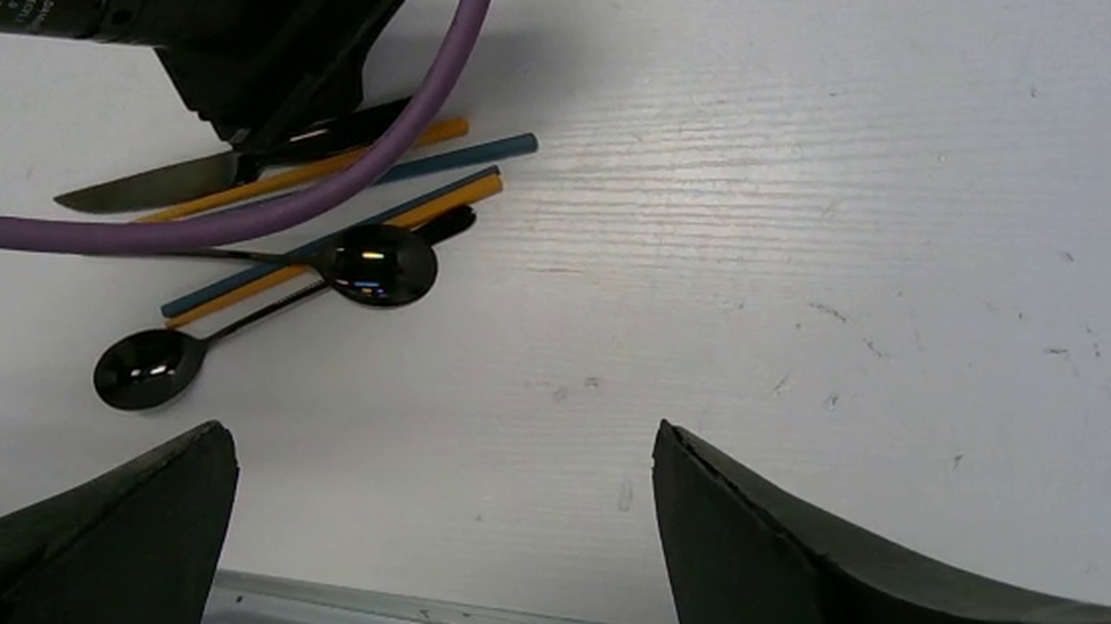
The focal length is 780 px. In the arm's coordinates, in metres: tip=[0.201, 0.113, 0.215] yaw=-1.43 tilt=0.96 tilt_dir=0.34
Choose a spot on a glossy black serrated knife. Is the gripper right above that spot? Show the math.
Glossy black serrated knife: pixel (167, 185)
Spot straight below the gripper: (588, 414)
Gap right in the picture ≈ -0.216 m
Gap up in the picture ≈ 0.114 m
Picture right, in the arm's axes = (cos(yaw), sin(yaw)) = (cos(-1.43), sin(-1.43)) = (0.140, -0.990)
Picture up, in the arm's axes = (-sin(yaw), cos(yaw)) = (0.990, 0.140)
Move = gap right × picture right + gap up × picture up = -0.216 × (0.140, -0.990) + 0.114 × (0.990, 0.140) = (0.083, 0.230) m
Goal = tip + move = (0.201, 0.113) + (0.083, 0.230) = (0.284, 0.343) m
Length of the move = √(0.083² + 0.230²) = 0.245 m
Lined up (within 0.02 m)? 0.245 ≥ 0.02, so no
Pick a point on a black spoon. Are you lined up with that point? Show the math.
Black spoon: pixel (146, 368)
Spot straight below the gripper: (588, 414)
Gap right in the picture ≈ -0.217 m
Gap up in the picture ≈ 0.020 m
Picture right, in the arm's axes = (cos(yaw), sin(yaw)) = (cos(-1.43), sin(-1.43)) = (0.140, -0.990)
Picture up, in the arm's axes = (-sin(yaw), cos(yaw)) = (0.990, 0.140)
Move = gap right × picture right + gap up × picture up = -0.217 × (0.140, -0.990) + 0.020 × (0.990, 0.140) = (-0.011, 0.218) m
Goal = tip + move = (0.201, 0.113) + (-0.011, 0.218) = (0.190, 0.331) m
Length of the move = √((-0.011)² + 0.218²) = 0.218 m
Lined up (within 0.02 m)? 0.218 ≥ 0.02, so no
